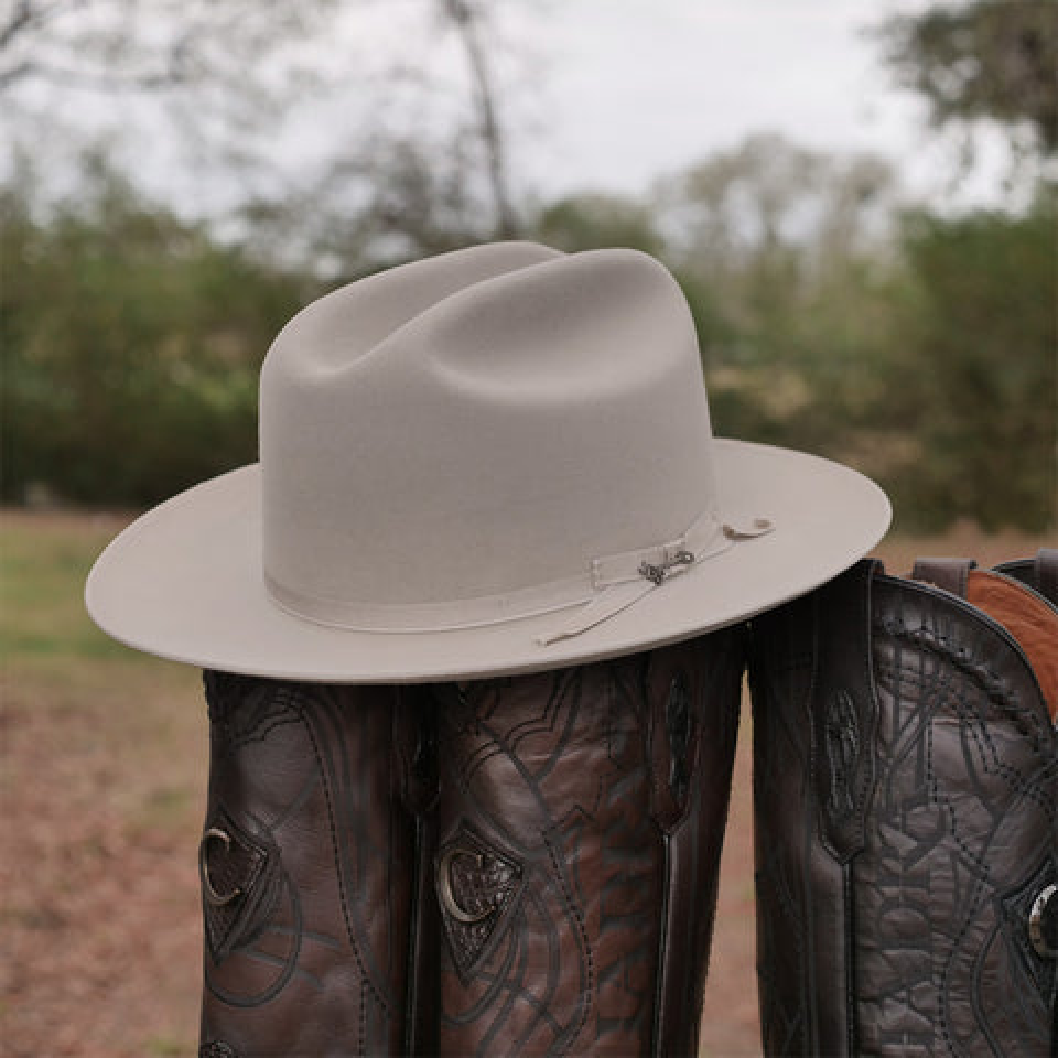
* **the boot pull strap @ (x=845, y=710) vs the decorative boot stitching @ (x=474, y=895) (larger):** the boot pull strap
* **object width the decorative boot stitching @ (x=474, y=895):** 3.4cm
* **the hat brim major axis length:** 35.5cm
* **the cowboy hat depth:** 79.8cm
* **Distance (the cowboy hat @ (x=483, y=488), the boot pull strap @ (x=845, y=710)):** 18.2cm
